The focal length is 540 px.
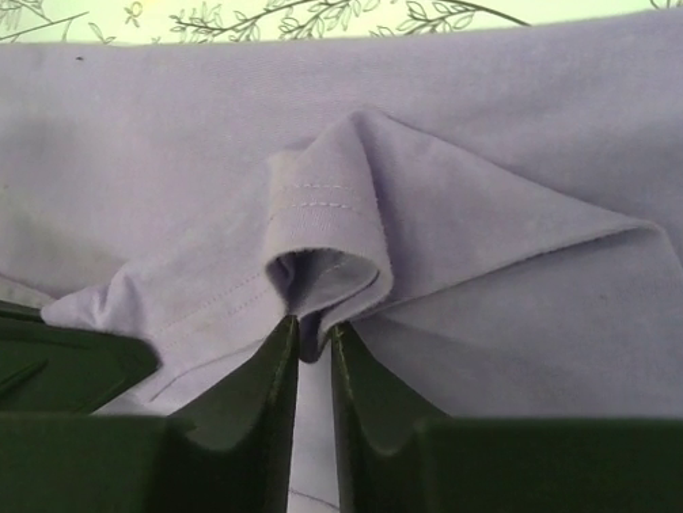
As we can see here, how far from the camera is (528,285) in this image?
0.13 m

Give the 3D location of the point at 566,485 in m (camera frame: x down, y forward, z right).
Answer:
(0.014, 0.032, 0.013)

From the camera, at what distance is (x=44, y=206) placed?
232 mm

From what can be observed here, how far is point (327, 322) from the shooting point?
0.484ft

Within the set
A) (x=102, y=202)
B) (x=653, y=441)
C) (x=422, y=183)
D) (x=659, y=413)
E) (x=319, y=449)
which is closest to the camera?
(x=653, y=441)

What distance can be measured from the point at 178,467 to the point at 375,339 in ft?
0.37

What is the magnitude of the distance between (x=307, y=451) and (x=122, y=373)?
2.76 inches

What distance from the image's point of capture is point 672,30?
0.12 metres

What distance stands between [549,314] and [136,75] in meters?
0.17

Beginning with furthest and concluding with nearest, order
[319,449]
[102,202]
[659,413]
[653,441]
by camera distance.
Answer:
[102,202] → [319,449] → [659,413] → [653,441]

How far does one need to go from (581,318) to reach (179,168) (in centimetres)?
13.9

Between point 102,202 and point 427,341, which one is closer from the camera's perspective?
point 427,341

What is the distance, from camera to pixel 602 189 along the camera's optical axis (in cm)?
12.6

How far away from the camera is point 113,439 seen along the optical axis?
1.28 inches

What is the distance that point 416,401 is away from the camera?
0.289 feet

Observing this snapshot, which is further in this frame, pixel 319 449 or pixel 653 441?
pixel 319 449

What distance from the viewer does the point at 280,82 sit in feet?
0.54

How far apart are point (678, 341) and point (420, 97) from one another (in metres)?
0.08

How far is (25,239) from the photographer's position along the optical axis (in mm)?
242

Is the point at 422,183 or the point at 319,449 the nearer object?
the point at 422,183

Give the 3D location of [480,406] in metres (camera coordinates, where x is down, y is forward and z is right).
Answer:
(0.039, 0.140, 0.036)

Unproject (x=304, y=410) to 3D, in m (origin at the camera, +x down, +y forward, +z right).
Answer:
(0.047, 0.163, -0.011)

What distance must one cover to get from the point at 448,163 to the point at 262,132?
64mm
